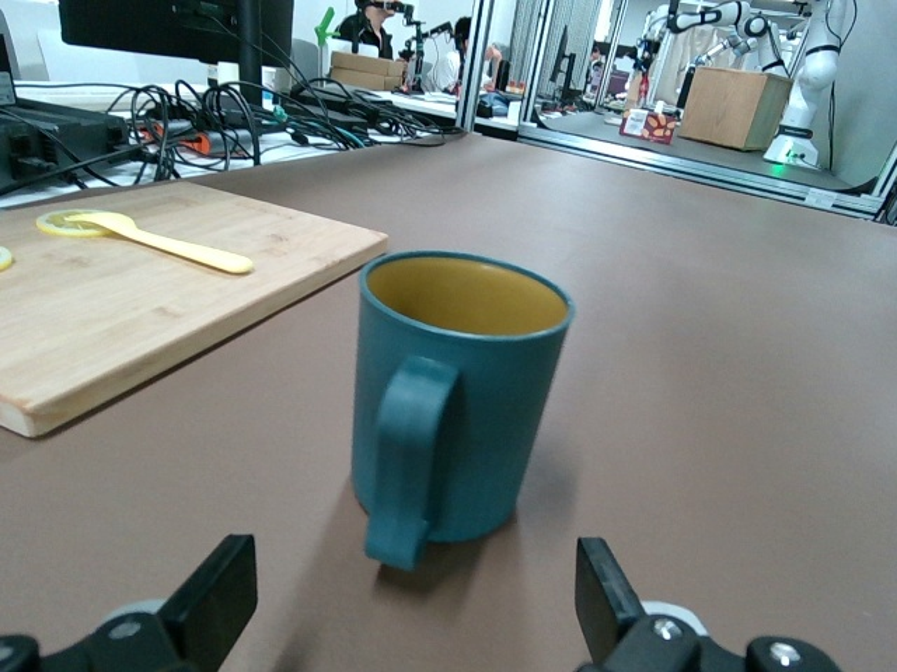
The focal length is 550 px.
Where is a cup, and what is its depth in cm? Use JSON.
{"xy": [496, 321], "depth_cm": 24.4}
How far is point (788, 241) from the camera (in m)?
0.869
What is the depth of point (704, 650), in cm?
10.0
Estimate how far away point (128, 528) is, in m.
0.199
